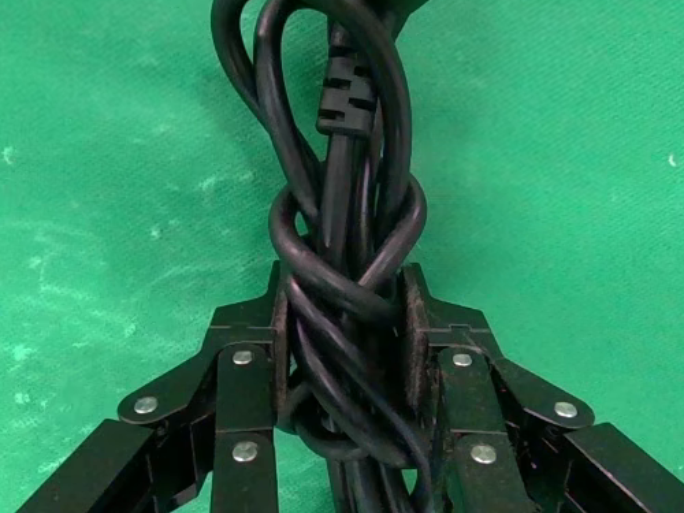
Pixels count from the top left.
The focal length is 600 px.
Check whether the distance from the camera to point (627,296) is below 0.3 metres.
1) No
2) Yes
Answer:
2
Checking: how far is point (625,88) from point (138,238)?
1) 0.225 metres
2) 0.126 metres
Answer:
2
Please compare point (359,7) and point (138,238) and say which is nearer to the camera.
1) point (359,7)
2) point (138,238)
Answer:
1
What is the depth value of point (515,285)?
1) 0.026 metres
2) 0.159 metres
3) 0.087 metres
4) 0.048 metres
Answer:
2
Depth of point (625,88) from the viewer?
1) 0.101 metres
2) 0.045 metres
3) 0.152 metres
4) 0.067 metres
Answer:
3
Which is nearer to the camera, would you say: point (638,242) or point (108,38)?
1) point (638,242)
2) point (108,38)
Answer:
2
